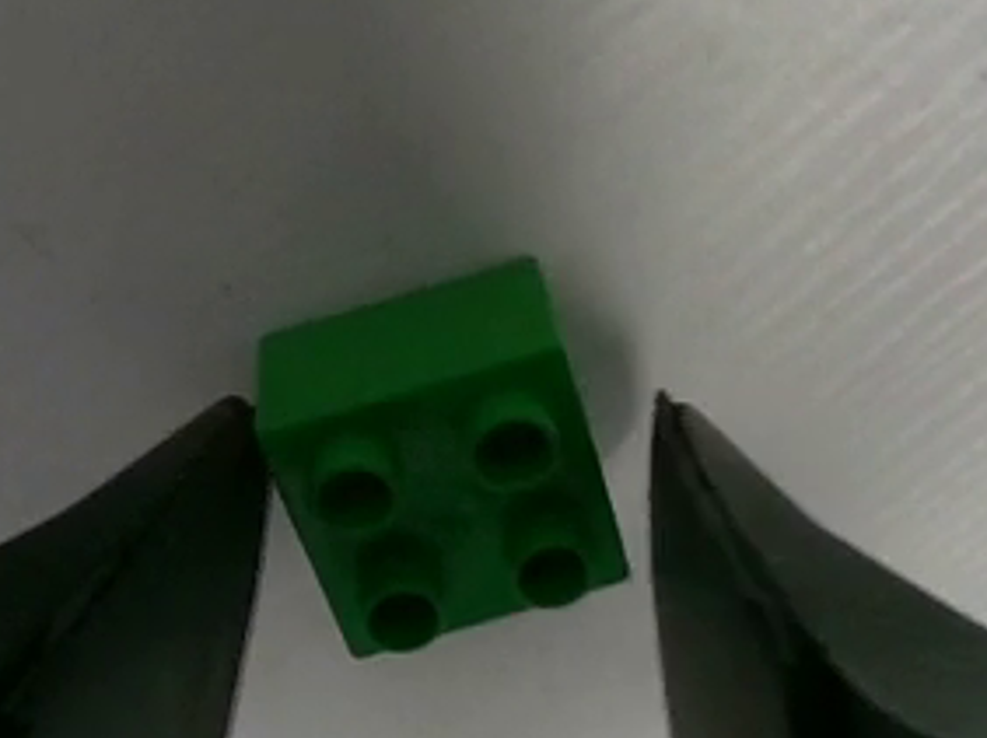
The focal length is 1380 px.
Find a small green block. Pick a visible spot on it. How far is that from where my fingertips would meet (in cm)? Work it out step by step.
Where the fingertips would meet: at (453, 421), depth ≈ 14.9 cm
Small green block: at (421, 421), depth ≈ 13.4 cm
Forward = object depth - fingertip depth = 13.4 - 14.9 = -1.5 cm
Right of the fingertips ≈ -0.2 cm
Down from the fingertips ≈ -0.2 cm
Total distance = √(forward² + right² + down²) = √((-1.5)² + (-0.2)² + (-0.2)²) = 1.5 cm
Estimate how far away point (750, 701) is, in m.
0.085
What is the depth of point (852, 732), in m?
0.064
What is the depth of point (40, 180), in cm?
13.7
